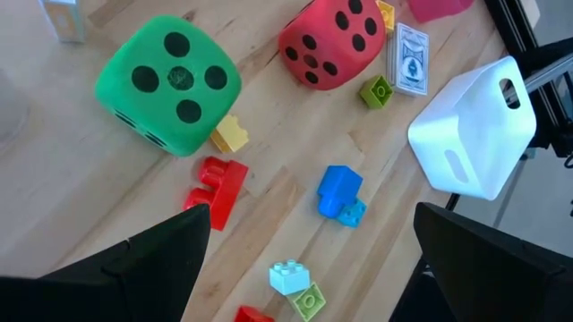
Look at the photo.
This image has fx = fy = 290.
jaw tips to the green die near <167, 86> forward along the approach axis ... 10.3 centimetres.
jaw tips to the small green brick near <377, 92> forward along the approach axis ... 28.4 centimetres.
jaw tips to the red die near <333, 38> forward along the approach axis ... 19.0 centimetres.
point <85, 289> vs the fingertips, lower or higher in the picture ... Lower.
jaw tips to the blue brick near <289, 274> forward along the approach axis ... 14.5 centimetres.
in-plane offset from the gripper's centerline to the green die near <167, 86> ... Left 9.2 centimetres; up 3.8 centimetres.
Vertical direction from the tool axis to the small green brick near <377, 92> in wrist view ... Up.
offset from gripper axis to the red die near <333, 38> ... Right 3.0 centimetres; up 7.3 centimetres.
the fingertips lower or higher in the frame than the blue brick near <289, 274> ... Higher.
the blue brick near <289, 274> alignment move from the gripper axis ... Left 1.0 centimetres; down 15.3 centimetres.
